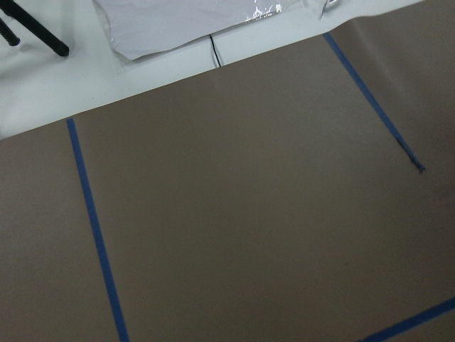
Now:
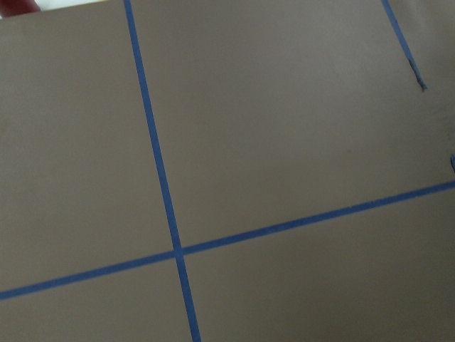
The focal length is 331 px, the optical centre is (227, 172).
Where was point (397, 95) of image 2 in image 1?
[390, 182]
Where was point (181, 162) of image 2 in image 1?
[142, 308]
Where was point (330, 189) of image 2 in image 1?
[330, 317]
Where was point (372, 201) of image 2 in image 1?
[386, 327]
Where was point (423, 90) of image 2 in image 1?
[421, 171]
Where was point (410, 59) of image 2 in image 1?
[397, 136]
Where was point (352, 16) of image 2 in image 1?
[322, 98]
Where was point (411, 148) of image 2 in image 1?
[421, 247]
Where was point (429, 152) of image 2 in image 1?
[444, 248]
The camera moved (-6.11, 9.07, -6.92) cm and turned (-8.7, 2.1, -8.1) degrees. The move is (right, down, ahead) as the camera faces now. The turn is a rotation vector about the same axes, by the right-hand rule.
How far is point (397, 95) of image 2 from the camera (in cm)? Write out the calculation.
In image 1: (390, 182)
Lens distortion: small
Corrected for the turn = (390, 182) rotated by (8.7, -2.1, 8.1) degrees = (376, 154)
Disparity in y = 154 - 95 = 59 px
Pixels from centre = 154 - 172 = -18 px
Depth = (focal length × move down - pixels from centre × move ahead) / disparity = (331 × 9.07 - (-18) × (-6.92)) / 59 = (3002.17 - 124.56) / 59 = 2877.61 / 59 = 48.8 cm
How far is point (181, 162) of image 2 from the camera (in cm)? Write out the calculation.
In image 1: (142, 308)
Lens distortion: small
Corrected for the turn = (142, 308) rotated by (8.7, -2.1, 8.1) degrees = (119, 240)
Disparity in y = 240 - 162 = 78 px
Pixels from centre = 240 - 172 = 68 px
Depth = (focal length × move down - pixels from centre × move ahead) / disparity = (331 × 9.07 - 68 × (-6.92)) / 78 = (3002.17 - (-470.56)) / 78 = 3472.73 / 78 = 44.5 cm
